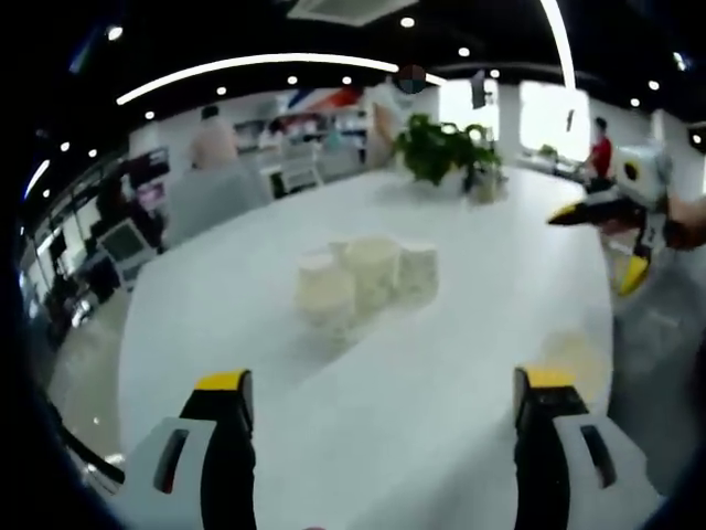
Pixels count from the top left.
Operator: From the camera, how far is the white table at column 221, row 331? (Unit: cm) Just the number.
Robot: 31.0
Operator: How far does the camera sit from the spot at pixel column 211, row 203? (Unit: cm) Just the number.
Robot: 80.7
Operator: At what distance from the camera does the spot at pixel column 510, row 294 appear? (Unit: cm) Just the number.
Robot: 33.7
